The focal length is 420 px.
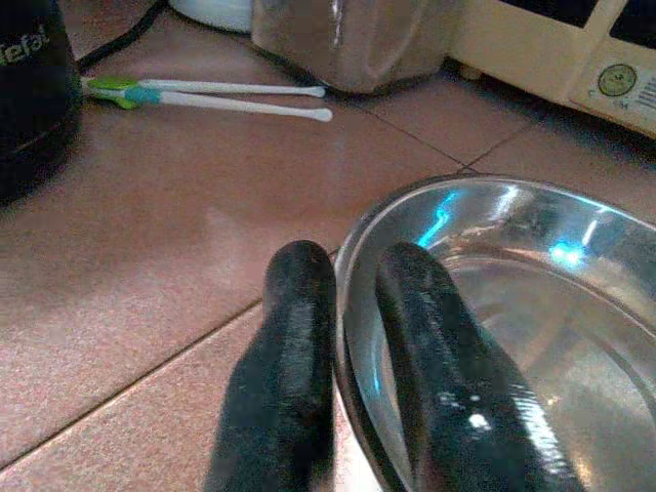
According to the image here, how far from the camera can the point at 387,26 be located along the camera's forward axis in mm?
238

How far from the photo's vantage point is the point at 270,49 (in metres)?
0.281

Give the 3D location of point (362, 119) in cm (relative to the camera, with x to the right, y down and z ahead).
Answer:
(1.9, -7.9, 25.9)

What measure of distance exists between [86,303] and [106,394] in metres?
0.035

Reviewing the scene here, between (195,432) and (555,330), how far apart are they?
14.2cm

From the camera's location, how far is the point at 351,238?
14.4 centimetres

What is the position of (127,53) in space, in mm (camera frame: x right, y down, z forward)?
(-135, -126, 272)

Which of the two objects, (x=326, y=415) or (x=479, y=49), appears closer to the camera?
(x=326, y=415)

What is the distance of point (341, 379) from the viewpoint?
102mm

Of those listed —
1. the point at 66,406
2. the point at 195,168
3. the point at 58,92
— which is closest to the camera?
the point at 66,406

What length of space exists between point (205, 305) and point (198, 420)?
41 mm

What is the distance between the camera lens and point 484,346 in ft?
0.215

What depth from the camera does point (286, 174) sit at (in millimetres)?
208

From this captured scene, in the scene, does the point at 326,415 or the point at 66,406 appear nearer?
the point at 326,415

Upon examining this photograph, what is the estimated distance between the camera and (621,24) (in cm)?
23.7

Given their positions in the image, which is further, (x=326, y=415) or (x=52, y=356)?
(x=52, y=356)

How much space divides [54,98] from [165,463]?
0.483 ft

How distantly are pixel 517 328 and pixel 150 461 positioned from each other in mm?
138

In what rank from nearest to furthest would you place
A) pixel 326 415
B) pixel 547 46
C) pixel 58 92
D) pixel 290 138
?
pixel 326 415 → pixel 58 92 → pixel 290 138 → pixel 547 46

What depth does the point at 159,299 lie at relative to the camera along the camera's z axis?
14.6cm

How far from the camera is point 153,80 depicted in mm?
243

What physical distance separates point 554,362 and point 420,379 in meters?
0.122

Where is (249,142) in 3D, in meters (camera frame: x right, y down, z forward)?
(-0.044, -0.055, 0.221)
